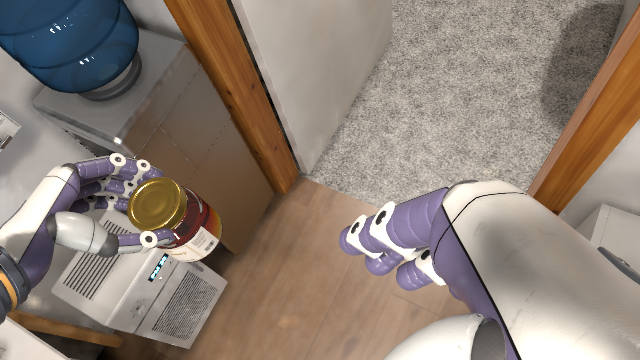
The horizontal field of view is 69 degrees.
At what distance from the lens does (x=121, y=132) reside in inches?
44.29

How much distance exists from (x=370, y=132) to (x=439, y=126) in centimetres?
31.0

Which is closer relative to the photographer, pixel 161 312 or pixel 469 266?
pixel 469 266

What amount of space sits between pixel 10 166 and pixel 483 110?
1806 millimetres

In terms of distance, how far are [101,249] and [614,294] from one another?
0.407 meters

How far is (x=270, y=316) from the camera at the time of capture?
1.859 metres

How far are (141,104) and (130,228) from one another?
46.2cm

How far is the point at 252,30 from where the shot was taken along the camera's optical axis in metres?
1.289

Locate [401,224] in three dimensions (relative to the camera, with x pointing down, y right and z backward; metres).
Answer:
(0.016, 0.029, -0.165)

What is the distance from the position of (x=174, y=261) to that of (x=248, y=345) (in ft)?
1.734

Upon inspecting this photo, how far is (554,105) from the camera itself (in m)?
2.072

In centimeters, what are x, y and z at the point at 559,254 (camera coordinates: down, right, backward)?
(1.5, 4.9, -9.5)

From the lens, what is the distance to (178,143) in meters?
1.323

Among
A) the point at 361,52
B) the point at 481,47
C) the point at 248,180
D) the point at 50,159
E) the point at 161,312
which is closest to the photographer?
the point at 50,159

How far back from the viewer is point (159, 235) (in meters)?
0.447

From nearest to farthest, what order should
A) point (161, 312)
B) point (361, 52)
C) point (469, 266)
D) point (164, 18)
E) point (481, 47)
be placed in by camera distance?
point (469, 266) < point (164, 18) < point (161, 312) < point (361, 52) < point (481, 47)

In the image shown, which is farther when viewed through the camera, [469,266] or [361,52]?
[361,52]

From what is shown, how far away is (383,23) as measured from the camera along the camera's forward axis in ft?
7.120

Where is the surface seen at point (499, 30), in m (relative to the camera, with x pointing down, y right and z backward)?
(-0.730, 0.877, -2.291)

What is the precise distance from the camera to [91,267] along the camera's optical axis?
1.399 meters

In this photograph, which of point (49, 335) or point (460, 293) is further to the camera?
point (49, 335)

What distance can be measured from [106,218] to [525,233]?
60.68 inches

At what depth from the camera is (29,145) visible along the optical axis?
1276 mm
